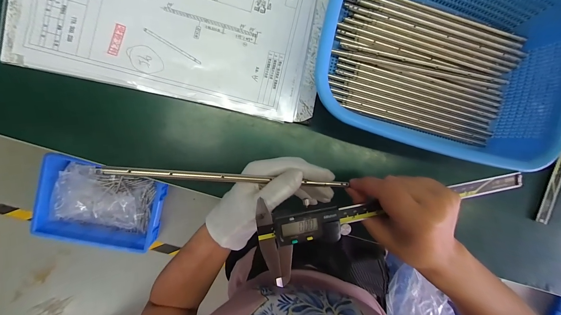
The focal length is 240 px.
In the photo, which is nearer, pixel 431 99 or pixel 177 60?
pixel 177 60

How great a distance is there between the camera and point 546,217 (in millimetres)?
332

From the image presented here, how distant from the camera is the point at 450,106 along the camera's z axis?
1.023 ft

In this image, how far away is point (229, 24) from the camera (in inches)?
10.94

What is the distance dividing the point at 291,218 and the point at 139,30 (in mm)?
266

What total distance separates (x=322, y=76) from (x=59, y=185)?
39.67 inches

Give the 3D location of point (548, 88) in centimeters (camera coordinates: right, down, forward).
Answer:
(31.0, -8.0, 27.4)

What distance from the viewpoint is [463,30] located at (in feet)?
0.962

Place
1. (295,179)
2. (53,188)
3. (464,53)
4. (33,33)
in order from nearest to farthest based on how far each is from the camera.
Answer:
(295,179) → (33,33) → (464,53) → (53,188)

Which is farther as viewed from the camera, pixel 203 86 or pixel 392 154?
pixel 392 154

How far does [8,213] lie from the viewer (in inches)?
34.68

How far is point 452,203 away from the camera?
0.673 ft

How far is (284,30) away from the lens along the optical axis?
11.22 inches

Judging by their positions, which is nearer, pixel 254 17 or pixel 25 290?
pixel 254 17

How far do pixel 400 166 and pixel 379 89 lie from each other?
111 millimetres

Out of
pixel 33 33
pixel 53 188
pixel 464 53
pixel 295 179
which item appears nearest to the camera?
pixel 295 179

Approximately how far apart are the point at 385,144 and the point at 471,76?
139 millimetres

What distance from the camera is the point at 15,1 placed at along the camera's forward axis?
25.4cm

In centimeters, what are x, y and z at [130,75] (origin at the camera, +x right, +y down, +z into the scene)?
(-16.8, -9.2, 26.6)

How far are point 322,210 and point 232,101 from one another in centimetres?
16.3

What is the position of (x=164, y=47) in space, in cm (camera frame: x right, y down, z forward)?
(-13.2, -12.6, 27.1)

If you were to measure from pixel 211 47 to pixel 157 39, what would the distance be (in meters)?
0.060

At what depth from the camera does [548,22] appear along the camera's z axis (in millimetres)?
276
